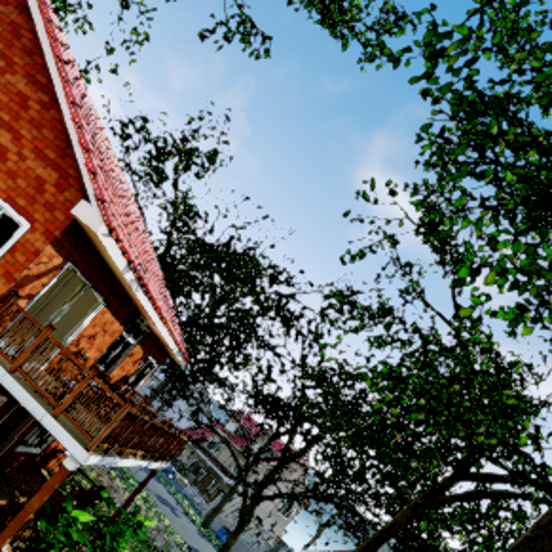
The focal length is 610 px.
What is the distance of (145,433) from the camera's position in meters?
12.1

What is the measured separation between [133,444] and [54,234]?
466cm

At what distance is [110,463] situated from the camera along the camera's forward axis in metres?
10.8

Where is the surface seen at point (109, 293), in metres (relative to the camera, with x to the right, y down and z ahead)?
(-3.97, 0.41, 13.61)

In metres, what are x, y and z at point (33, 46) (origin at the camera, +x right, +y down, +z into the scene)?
(-4.72, -4.38, 11.22)

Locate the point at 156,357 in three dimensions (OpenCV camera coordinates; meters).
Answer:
(-4.40, 2.93, 21.01)

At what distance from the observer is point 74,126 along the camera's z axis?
10.4 m

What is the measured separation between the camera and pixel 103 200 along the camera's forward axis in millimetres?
10100

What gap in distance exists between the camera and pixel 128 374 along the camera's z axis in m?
19.4

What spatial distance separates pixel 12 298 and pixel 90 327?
13.9 ft

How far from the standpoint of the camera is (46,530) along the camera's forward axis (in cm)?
1107

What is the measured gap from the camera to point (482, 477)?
1952 cm

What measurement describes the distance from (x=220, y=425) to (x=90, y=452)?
176 feet

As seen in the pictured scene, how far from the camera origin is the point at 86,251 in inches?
446

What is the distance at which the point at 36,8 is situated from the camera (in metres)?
11.1

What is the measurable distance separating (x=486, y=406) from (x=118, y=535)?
1051 centimetres
